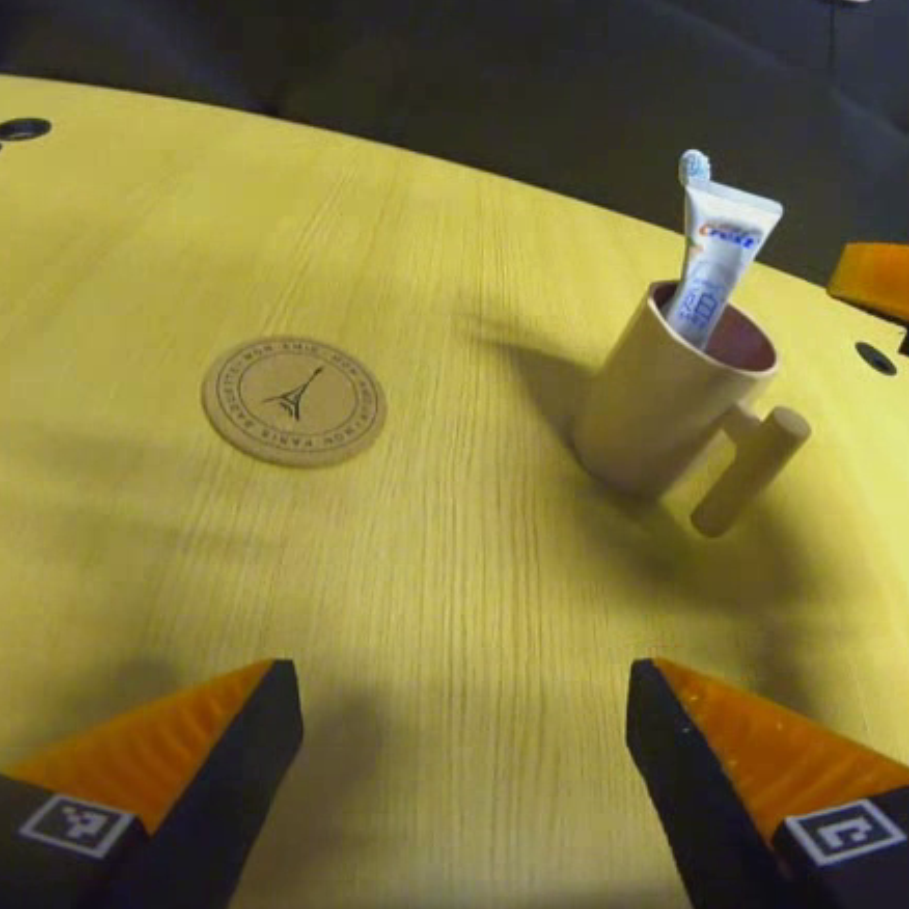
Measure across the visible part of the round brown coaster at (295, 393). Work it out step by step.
Real span ≈ 8.5 cm
Opposite edges: (204, 401), (382, 401)
Span in pixels = 382 - 204 = 178 px
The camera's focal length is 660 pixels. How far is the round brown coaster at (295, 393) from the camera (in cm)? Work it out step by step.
Distance = focal length * real span / span in pixels = 660 * 8.5 / 178 = 31.5 cm
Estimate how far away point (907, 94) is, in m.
0.454
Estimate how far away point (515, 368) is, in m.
0.377
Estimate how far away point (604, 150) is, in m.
0.545
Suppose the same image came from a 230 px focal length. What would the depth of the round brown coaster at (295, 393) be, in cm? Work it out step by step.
Distance = focal length * real span / span in pixels = 230 * 8.5 / 178 = 11.0 cm
